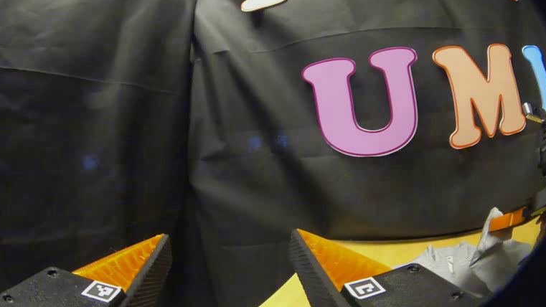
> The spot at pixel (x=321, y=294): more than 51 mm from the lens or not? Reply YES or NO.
YES
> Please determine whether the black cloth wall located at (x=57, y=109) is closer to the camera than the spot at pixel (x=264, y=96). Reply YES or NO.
YES
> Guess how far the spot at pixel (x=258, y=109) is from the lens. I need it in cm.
71.9 cm
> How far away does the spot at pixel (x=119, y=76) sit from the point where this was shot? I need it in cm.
43.3 cm
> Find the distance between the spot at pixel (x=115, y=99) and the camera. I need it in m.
0.423 m
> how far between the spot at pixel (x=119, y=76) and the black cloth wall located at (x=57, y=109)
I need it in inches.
7.6 in
